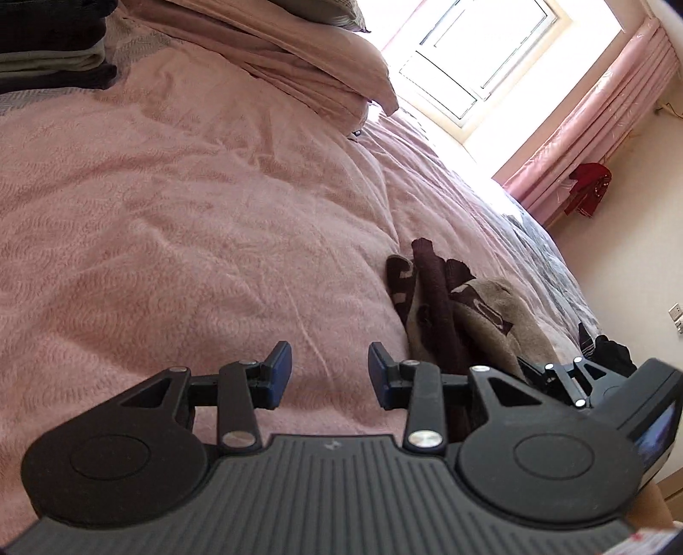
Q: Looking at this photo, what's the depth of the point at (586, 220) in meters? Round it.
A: Roughly 1.8 metres.
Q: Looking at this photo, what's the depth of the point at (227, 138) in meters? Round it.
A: Roughly 0.3 metres.
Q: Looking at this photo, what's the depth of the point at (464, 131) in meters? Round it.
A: Roughly 2.3 metres.
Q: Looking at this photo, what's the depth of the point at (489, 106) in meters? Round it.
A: Roughly 2.1 metres.
